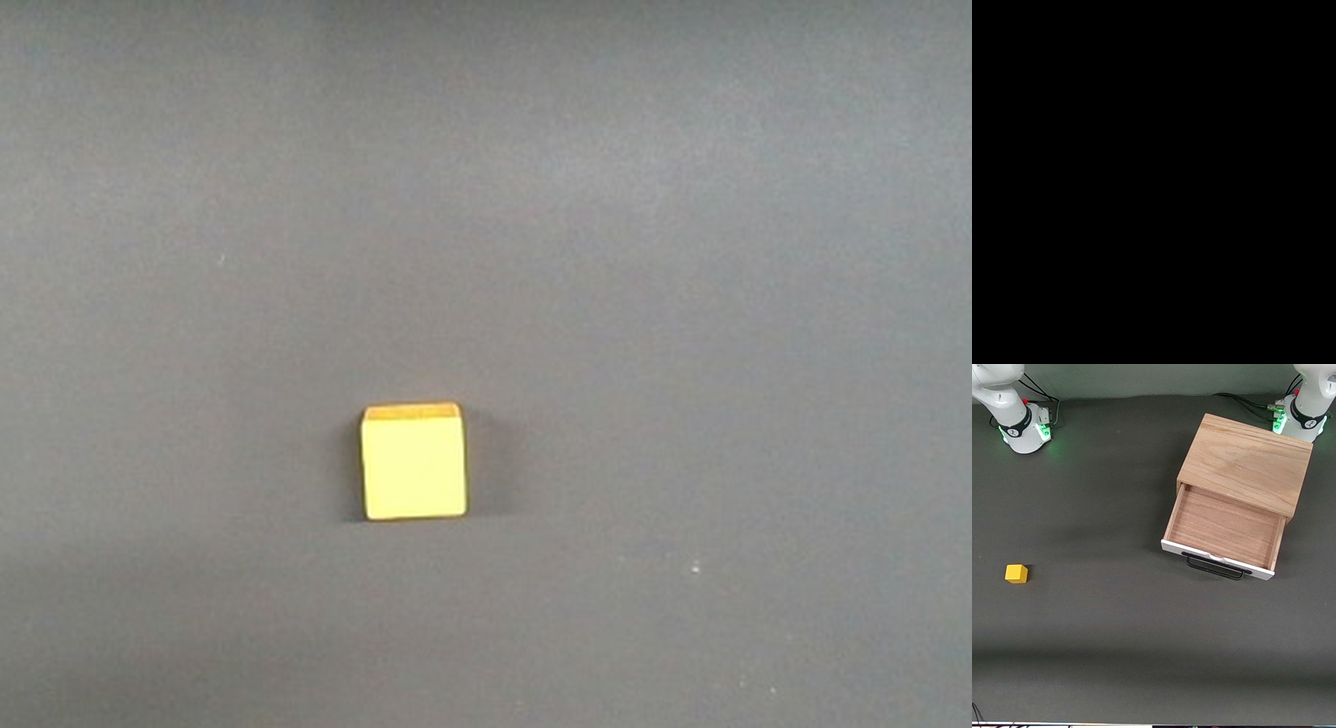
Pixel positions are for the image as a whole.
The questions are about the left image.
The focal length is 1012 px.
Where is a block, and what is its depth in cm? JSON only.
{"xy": [412, 463], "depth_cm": 50.2}
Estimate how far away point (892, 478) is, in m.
0.545
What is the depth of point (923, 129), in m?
0.505
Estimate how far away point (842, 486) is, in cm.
54.7
